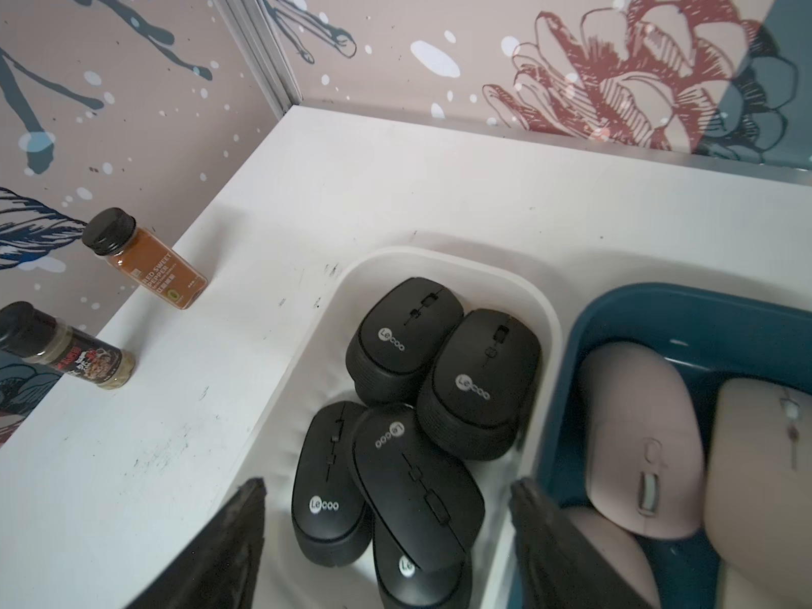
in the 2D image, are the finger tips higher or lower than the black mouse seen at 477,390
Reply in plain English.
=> In the 2D image, the finger tips appear lower than the black mouse seen at 477,390.
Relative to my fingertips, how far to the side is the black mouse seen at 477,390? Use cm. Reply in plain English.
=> Estimate: 5.1cm right.
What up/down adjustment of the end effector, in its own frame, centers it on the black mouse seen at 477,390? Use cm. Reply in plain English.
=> Shift 4.4cm down.
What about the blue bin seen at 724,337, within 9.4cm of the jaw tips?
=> No
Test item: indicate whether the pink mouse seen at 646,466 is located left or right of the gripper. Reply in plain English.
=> Right, as far as I can tell.
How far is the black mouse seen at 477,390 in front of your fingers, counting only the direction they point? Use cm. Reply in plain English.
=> Something like 9.4cm.
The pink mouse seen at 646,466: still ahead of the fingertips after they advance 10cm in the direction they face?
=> No
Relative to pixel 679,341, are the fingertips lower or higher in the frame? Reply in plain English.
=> In the frame, the fingertips appear lower than pixel 679,341.
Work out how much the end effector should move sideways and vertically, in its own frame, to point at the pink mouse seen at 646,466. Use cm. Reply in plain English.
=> The gripper should go 14.3cm right and 7.3cm down.
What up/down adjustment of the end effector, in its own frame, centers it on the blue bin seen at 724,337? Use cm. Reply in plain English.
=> It's 2.2cm down in the gripper's frame.
